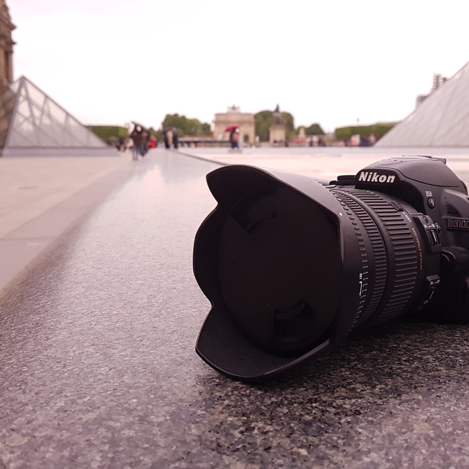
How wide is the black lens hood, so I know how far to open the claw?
0.089 m
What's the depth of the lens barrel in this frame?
0.349 m
